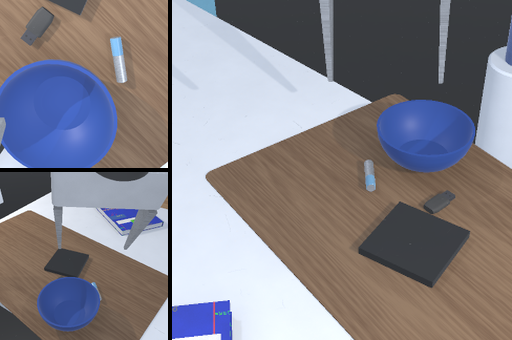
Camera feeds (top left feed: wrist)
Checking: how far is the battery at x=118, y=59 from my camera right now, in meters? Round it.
0.24 meters.
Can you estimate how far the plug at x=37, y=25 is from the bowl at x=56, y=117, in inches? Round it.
4 inches.
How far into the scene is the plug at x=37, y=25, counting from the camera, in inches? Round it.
10 inches.
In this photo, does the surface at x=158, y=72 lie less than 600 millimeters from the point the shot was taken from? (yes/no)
Yes.
